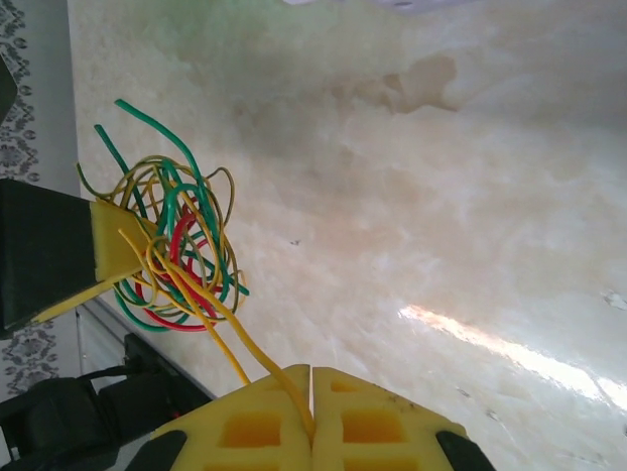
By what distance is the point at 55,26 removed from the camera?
0.548 m

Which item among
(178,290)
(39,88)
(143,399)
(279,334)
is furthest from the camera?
(39,88)

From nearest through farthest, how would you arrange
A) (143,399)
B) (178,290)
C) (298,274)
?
(178,290) → (298,274) → (143,399)

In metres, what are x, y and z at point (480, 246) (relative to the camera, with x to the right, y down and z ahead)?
(0.079, 0.005, 0.188)

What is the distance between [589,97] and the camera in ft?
0.499

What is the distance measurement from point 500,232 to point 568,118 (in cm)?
5.4

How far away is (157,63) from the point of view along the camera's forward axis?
0.368m

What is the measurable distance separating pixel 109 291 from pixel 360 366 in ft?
1.374

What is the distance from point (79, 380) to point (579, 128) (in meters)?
0.438

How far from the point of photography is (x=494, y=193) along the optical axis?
7.12 inches

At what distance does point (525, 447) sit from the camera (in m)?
0.186

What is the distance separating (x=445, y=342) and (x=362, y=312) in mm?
53

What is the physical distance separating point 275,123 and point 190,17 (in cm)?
13.8

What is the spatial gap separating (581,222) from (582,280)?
2.4cm

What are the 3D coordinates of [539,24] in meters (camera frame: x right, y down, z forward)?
(0.092, -0.085, 0.160)

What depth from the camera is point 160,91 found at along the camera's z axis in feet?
1.216

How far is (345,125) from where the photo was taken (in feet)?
0.763

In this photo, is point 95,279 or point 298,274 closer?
point 95,279

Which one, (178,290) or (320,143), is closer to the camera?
(178,290)

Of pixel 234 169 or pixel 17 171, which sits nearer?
pixel 234 169

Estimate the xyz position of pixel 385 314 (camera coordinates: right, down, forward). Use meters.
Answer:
(0.042, 0.046, 0.231)

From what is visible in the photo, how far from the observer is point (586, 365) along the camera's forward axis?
0.540 ft

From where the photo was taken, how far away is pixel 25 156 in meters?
0.557
